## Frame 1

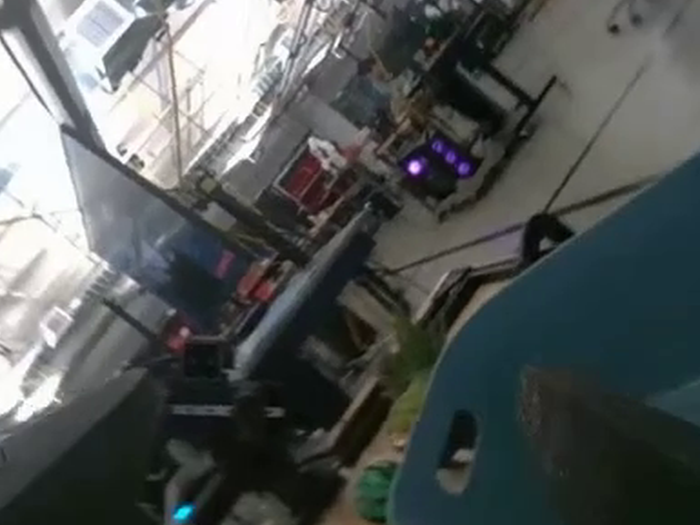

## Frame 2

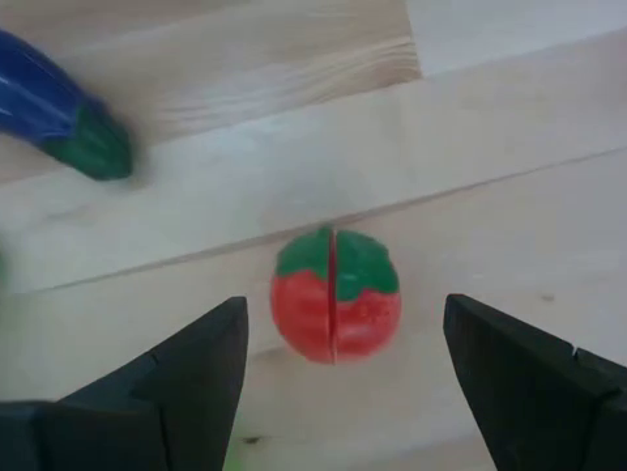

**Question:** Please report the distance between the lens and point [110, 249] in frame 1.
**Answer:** Around 4.9 ft.

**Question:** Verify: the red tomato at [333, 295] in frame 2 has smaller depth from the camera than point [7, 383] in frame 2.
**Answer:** Yes.

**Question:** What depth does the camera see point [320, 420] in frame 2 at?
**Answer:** Somewhere near 0.5 ft.

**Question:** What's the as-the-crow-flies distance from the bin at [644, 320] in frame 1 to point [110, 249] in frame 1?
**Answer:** Somewhere around 4.6 ft.

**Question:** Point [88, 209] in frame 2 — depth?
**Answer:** Somewhere near 0.5 ft.

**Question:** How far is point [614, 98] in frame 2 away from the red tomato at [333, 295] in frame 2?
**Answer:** About 0.4 ft apart.

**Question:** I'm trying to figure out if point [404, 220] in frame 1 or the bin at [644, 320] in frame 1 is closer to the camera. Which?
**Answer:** The nearer one is the bin at [644, 320] in frame 1.

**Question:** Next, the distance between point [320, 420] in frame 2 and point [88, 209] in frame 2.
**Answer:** Looks like 0.4 ft.

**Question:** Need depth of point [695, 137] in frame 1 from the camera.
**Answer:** Estimated at 9.0 ft.

